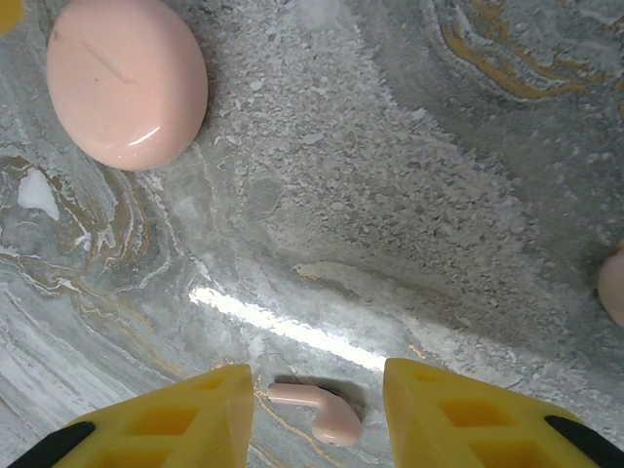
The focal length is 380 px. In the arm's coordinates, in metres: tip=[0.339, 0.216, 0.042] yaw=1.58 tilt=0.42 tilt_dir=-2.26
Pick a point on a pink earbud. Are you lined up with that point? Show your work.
Pink earbud: pixel (336, 426)
Going straight down, the gripper lands at: (345, 332)
Offset right in the picture ≈ 0.000 m
Offset up in the picture ≈ -0.027 m
Picture right, in the arm's axes = (cos(yaw), sin(yaw)) = (cos(1.58), sin(1.58)) = (-0.009, 1.000)
Picture up, in the arm's axes = (-sin(yaw), cos(yaw)) = (-1.000, -0.009)
Move = offset right × picture right + offset up × picture up = 0.000 × (-0.009, 1.000) + (-0.027) × (-1.000, -0.009) = (0.027, 0.000) m
Goal = tip + move = (0.339, 0.216) + (0.027, 0.000) = (0.366, 0.216) m
Length of the move = √(0.027² + 0.000²) = 0.027 m
Lined up (within 0.02 m)? 0.027 ≥ 0.02, so no
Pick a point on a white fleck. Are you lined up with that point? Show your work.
White fleck: pixel (33, 192)
Going straight down, the gripper lands at: (345, 332)
Offset right in the picture ≈ -0.124 m
Offset up in the picture ≈ 0.044 m
Picture right, in the arm's axes = (cos(yaw), sin(yaw)) = (cos(1.58), sin(1.58)) = (-0.009, 1.000)
Picture up, in the arm's axes = (-sin(yaw), cos(yaw)) = (-1.000, -0.009)
Move = offset right × picture right + offset up × picture up = -0.124 × (-0.009, 1.000) + 0.044 × (-1.000, -0.009) = (-0.043, -0.124) m
Goal = tip + move = (0.339, 0.216) + (-0.043, -0.124) = (0.296, 0.092) m
Length of the move = √((-0.043)² + (-0.124)²) = 0.131 m
Lined up (within 0.02 m)? 0.131 ≥ 0.02, so no
